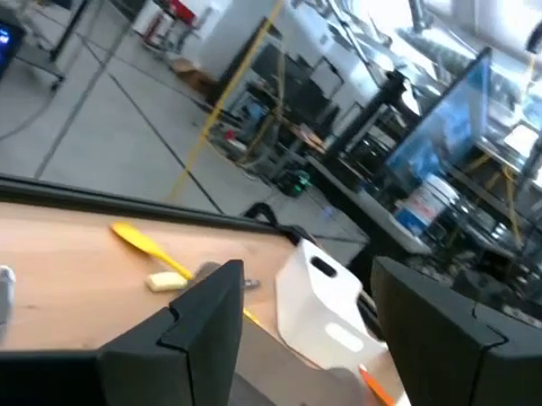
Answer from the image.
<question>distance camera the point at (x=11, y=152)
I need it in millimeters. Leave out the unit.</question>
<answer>1962</answer>
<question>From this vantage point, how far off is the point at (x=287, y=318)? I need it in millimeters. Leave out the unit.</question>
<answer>491</answer>
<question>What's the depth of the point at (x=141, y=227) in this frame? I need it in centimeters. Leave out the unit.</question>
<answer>47.8</answer>
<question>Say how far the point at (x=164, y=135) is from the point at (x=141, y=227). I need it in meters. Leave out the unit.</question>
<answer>3.383</answer>
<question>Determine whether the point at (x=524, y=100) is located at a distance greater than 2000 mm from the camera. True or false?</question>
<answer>true</answer>
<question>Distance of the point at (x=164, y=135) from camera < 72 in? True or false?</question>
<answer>false</answer>
